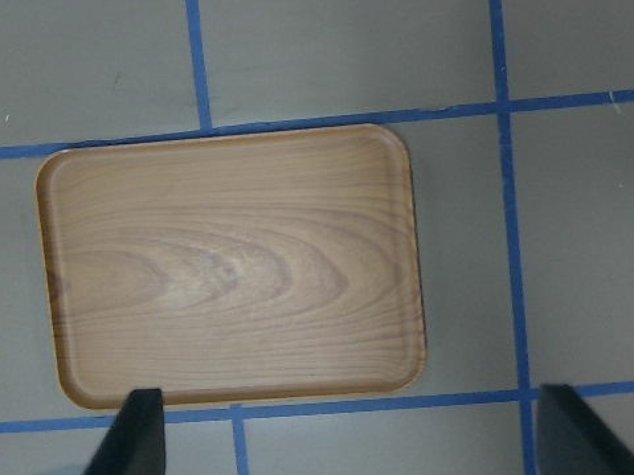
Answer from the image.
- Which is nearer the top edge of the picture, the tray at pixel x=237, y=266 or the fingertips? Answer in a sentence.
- The tray at pixel x=237, y=266 is closer to the top edge than the fingertips.
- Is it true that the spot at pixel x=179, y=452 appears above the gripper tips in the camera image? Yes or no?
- No.
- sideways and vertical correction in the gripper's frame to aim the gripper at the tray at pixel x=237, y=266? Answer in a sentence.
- The sideways and vertical offset from the gripper's axis to the tray at pixel x=237, y=266 is 6.7cm left and 5.3cm down.
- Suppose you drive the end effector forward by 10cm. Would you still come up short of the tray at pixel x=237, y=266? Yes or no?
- yes
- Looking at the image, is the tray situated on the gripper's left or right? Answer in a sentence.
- From the hand's current position, the tray is to the left.
